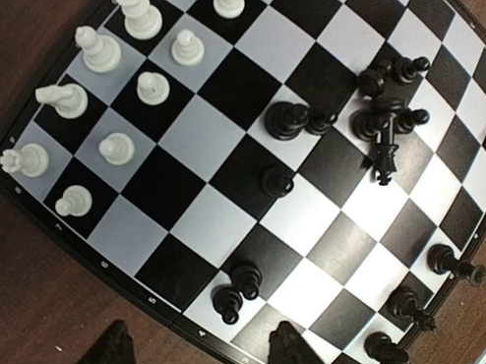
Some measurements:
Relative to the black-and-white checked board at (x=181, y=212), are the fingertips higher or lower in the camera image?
Lower.

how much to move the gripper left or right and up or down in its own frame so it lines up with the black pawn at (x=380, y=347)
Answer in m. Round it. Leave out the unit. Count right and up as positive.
(+0.11, -0.07)

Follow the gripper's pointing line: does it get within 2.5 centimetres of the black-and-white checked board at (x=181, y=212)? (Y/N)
Y.

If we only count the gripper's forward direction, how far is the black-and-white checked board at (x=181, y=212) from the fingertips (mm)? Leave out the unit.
77

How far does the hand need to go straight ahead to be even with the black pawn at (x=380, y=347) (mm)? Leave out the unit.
35

